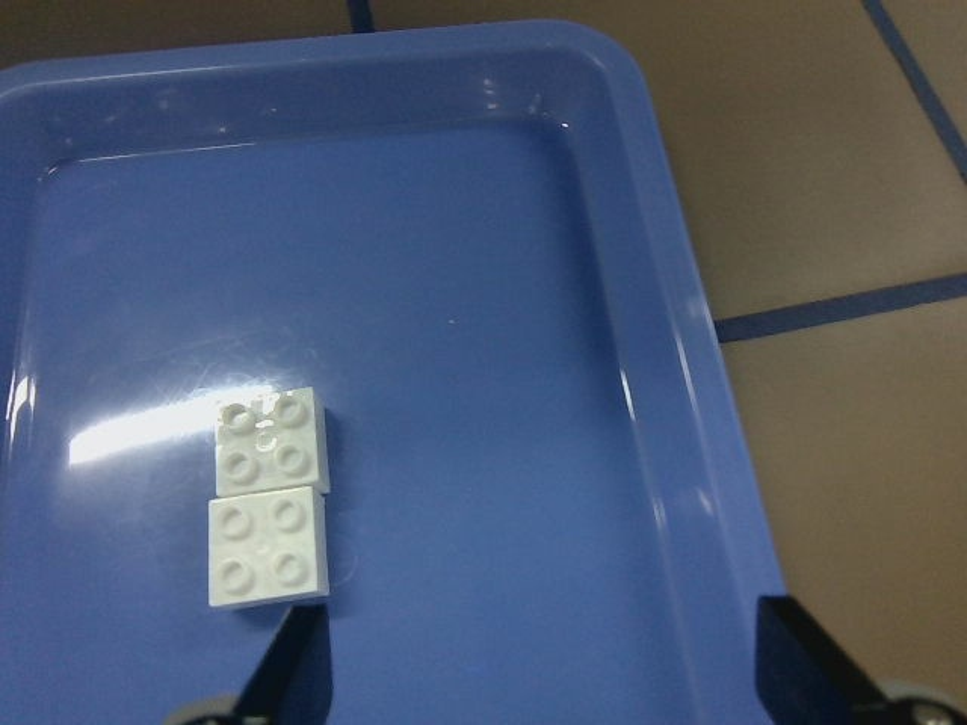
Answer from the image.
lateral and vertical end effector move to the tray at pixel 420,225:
Left: 38 mm, then up: 98 mm
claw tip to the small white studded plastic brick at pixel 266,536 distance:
98 mm
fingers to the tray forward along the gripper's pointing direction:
129 mm
